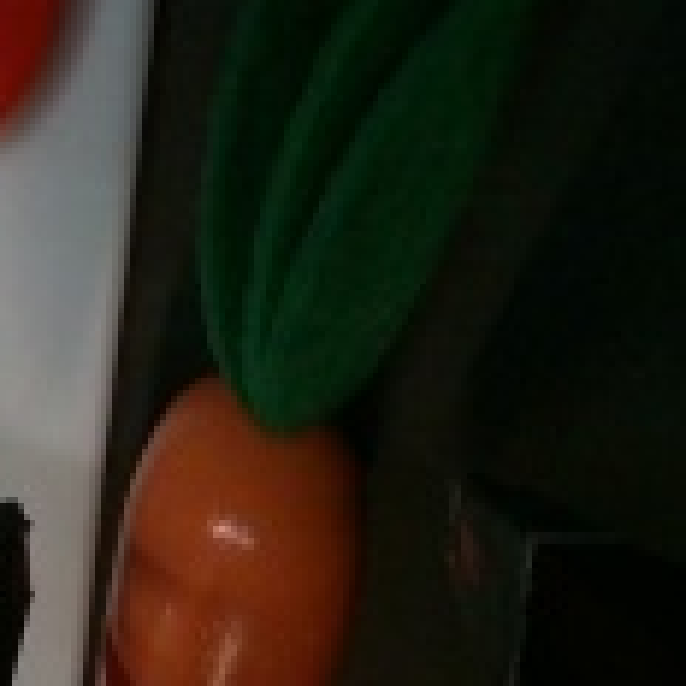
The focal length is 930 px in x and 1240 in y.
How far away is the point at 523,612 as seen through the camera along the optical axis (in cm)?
12.5

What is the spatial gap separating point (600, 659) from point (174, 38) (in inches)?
3.25

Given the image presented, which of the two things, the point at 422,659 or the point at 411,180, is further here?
the point at 422,659

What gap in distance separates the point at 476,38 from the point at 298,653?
0.071 metres

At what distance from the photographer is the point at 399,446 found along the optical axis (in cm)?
15.8

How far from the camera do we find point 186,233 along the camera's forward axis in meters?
0.145

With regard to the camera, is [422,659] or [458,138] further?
[422,659]

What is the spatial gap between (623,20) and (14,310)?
0.094 metres

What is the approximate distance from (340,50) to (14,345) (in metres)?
0.068

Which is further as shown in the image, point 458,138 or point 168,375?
point 168,375

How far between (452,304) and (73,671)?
96mm

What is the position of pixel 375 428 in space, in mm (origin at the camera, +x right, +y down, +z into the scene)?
(5, 11, 157)

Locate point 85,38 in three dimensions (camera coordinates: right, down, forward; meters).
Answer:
(-0.036, -0.032, 0.127)

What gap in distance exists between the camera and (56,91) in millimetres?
131

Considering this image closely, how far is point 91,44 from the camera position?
0.128 m

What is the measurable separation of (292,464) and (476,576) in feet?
0.097

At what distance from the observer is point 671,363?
146 millimetres

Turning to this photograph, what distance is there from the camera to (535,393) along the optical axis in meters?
0.150

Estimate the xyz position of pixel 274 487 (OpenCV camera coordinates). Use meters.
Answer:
(-0.010, 0.016, 0.138)

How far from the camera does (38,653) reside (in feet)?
0.587

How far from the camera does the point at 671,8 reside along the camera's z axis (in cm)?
12.6
